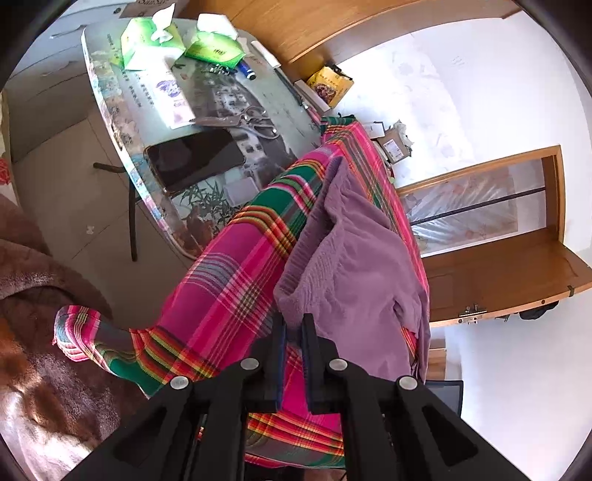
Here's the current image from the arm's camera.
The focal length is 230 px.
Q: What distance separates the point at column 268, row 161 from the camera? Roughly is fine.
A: 40cm
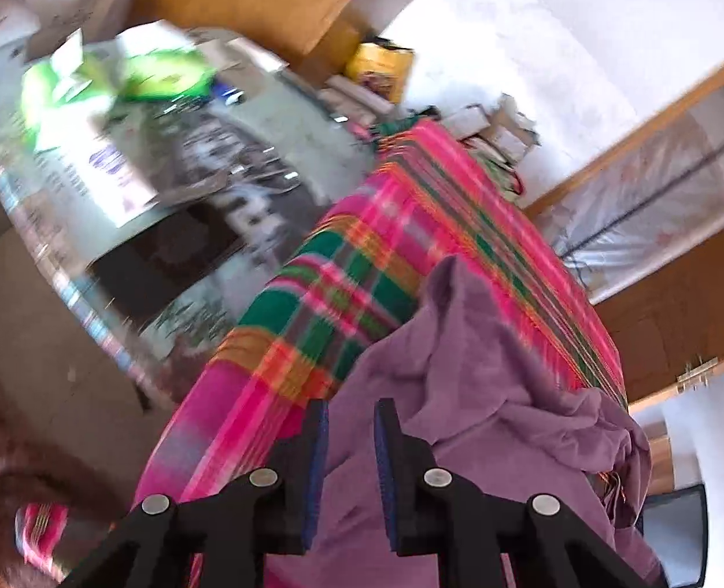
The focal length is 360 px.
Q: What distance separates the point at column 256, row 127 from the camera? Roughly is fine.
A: 48cm
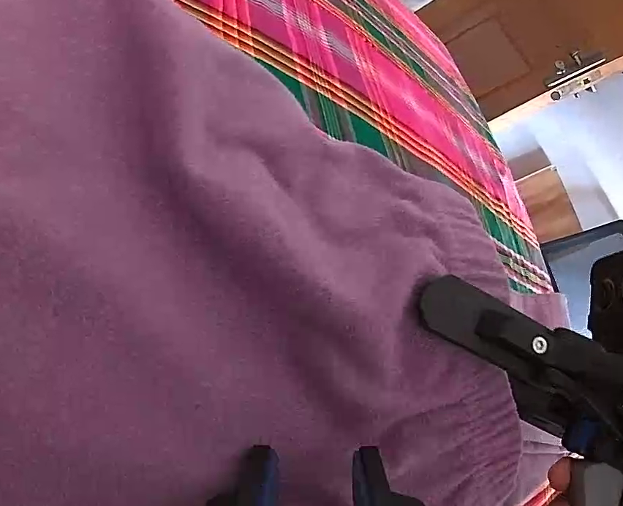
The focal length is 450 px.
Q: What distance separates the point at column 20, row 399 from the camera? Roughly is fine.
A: 7cm
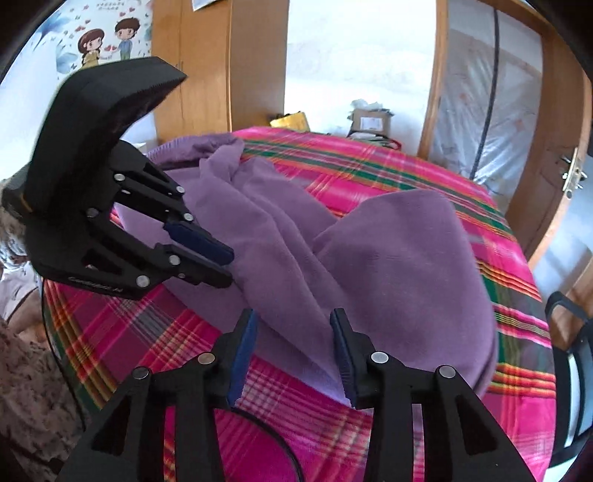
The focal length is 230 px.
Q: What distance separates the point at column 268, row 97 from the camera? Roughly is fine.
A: 120cm
